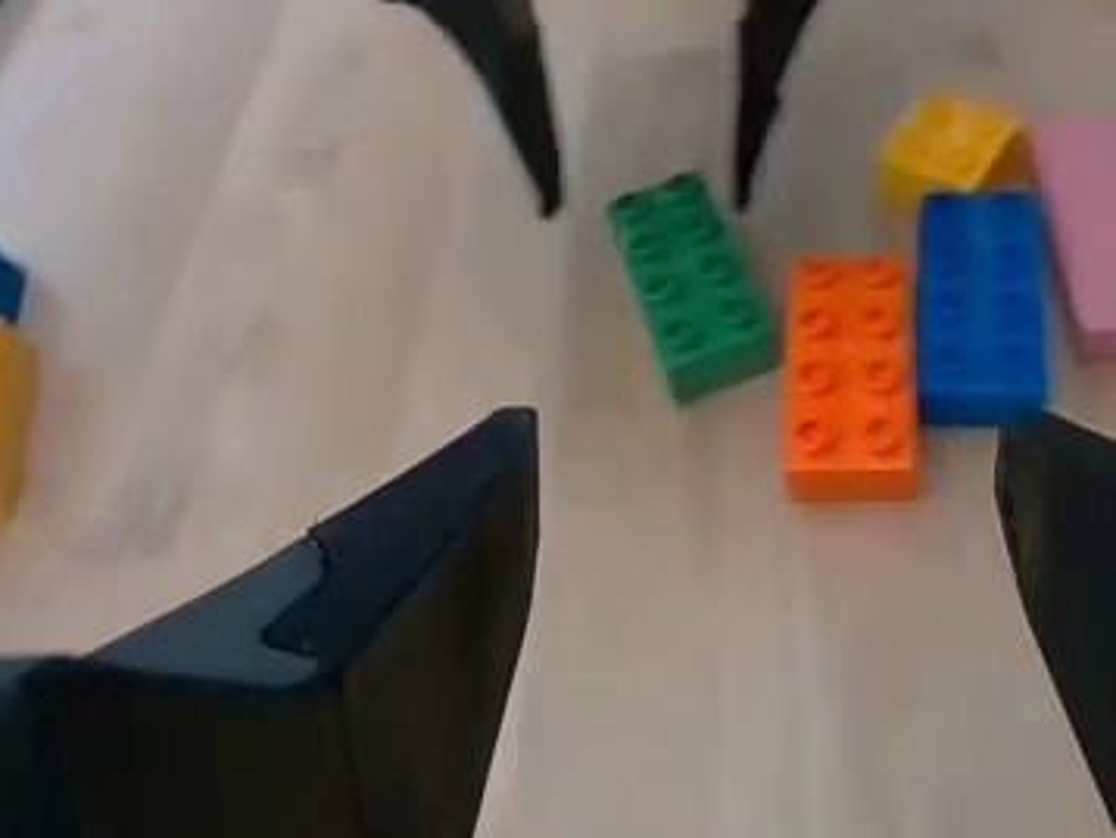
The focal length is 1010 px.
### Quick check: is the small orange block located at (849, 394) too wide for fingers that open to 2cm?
yes

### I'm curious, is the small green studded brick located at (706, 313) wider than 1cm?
yes

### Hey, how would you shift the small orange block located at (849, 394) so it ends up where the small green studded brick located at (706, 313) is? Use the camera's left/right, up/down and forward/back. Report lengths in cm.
left: 3.5cm, up: 2.0cm, forward: 2.2cm

